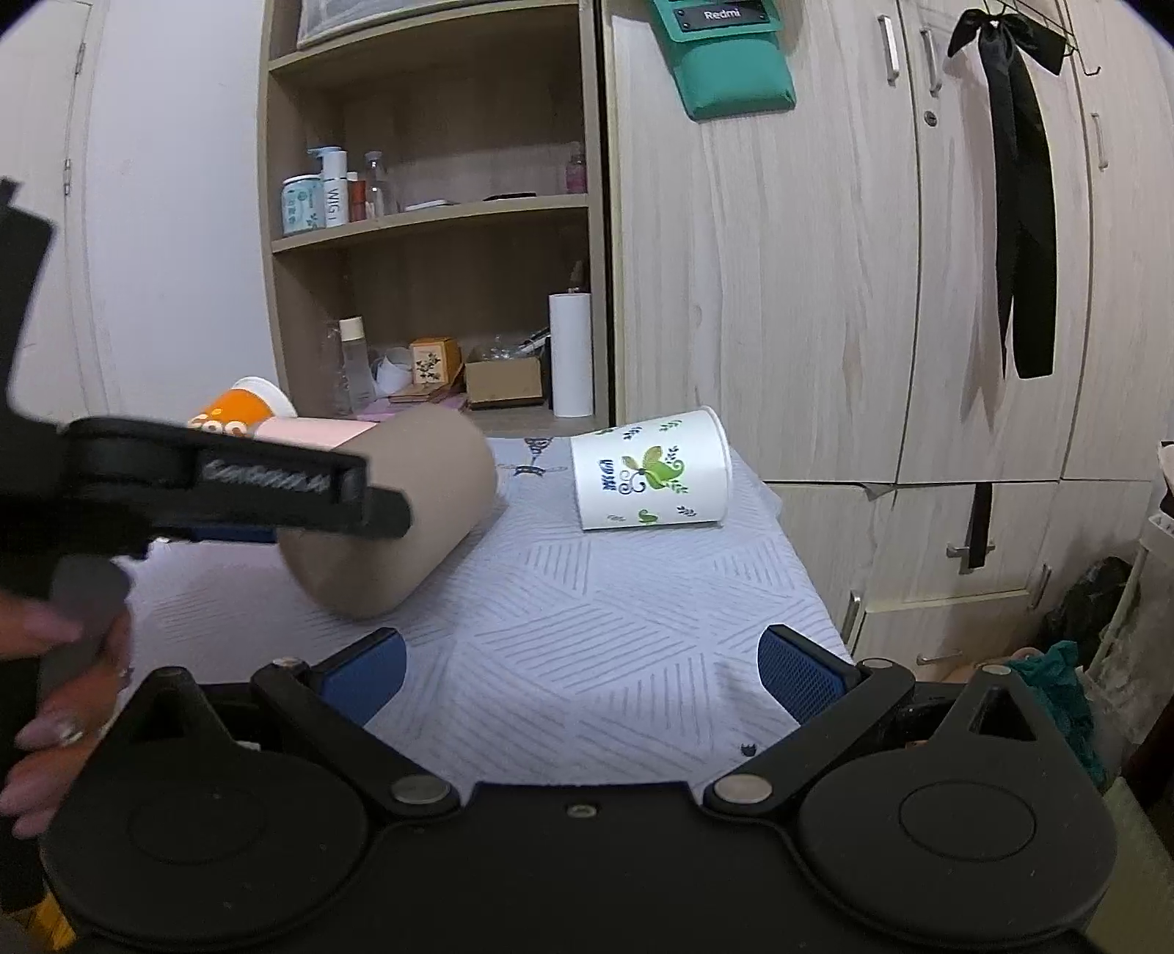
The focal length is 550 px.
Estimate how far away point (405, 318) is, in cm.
96.7
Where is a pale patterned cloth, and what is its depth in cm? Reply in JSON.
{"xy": [624, 602], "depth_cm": 25.8}
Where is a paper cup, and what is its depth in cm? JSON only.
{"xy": [650, 470], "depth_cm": 29.1}
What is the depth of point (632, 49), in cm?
47.4
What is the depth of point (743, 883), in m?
0.042
